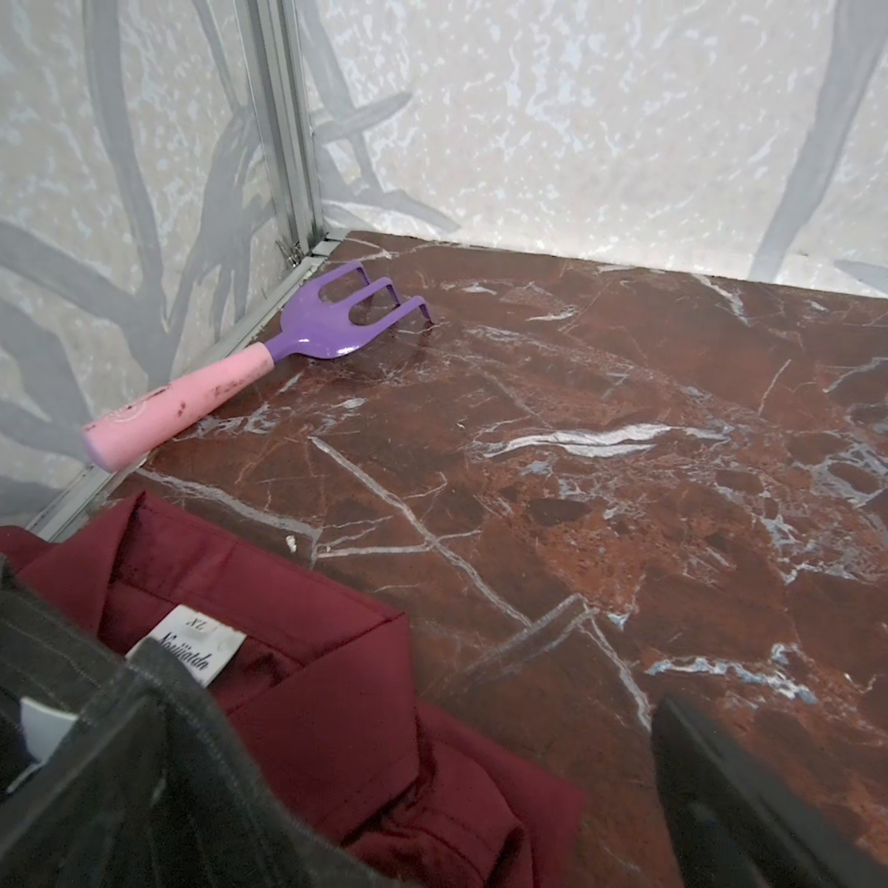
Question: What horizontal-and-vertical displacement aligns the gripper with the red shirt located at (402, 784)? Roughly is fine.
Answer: Jog 0 millimetres to the left and 56 millimetres down.

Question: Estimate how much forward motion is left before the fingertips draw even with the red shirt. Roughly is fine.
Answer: Still 24 millimetres.

